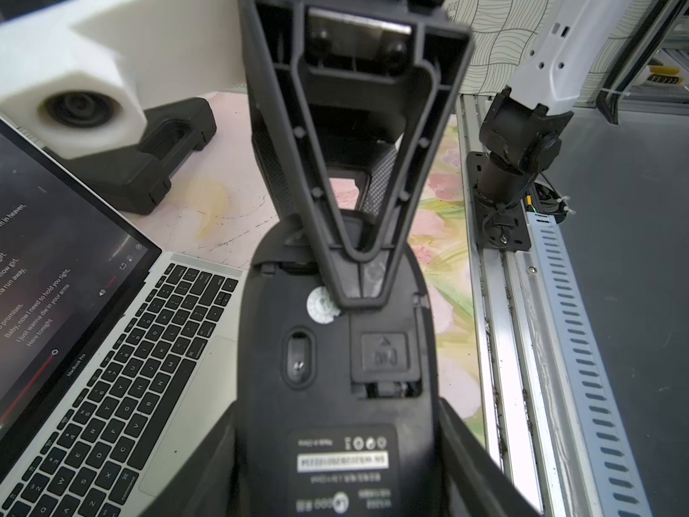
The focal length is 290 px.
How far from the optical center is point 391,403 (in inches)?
3.11

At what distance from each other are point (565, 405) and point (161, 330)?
44.1 centimetres

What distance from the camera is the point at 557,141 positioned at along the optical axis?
340 millimetres

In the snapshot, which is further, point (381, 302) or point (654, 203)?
point (654, 203)

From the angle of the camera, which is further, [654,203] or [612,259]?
[654,203]

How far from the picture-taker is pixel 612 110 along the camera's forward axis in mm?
588

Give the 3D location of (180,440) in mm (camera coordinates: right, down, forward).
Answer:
(-155, 161, 274)

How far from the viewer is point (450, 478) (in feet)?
0.254

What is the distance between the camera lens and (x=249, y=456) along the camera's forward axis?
7.2 centimetres

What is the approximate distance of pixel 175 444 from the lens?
27.2 cm

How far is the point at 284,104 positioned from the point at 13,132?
38.0 cm

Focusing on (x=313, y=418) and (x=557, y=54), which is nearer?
(x=313, y=418)

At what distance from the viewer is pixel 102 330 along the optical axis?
328 millimetres

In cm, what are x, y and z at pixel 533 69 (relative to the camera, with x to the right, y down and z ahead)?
(20.1, -18.9, 31.0)

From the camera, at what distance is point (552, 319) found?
1.166 ft

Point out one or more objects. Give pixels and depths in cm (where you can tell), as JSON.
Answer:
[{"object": "black mouse", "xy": [332, 341], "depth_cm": 8.2}, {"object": "textured black shell", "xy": [379, 179]}]

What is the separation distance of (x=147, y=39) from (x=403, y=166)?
88 millimetres

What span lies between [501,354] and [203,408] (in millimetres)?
324
